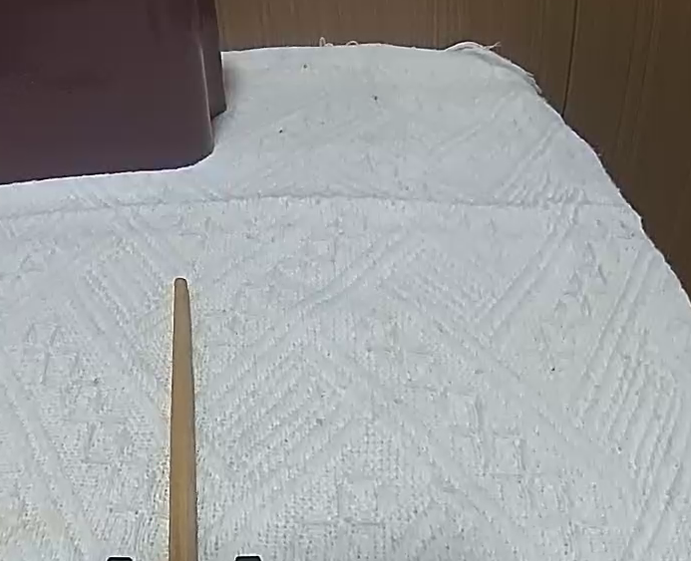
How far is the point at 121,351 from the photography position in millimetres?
169

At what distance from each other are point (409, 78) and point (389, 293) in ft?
0.64

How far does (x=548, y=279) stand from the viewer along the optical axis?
7.95 inches

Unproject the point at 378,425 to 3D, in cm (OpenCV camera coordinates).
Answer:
(0.9, 3.6, 15.2)

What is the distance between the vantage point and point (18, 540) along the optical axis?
11.9 cm

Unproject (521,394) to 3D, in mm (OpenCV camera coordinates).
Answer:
(49, 29, 163)

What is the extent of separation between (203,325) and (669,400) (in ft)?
0.47

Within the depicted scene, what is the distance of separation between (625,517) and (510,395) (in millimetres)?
46

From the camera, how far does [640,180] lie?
18.59 inches

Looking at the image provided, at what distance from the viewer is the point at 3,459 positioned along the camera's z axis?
0.14 m

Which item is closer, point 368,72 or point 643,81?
point 368,72

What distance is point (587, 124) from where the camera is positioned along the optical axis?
1.450 feet

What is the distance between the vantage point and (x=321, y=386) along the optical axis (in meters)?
0.16

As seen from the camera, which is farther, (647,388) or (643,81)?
(643,81)

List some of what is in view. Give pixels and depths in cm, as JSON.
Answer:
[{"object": "chopstick", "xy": [181, 441], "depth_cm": 14.5}]

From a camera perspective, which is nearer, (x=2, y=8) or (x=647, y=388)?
(x=647, y=388)

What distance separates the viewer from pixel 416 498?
0.448 feet

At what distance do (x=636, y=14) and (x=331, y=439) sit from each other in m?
0.41
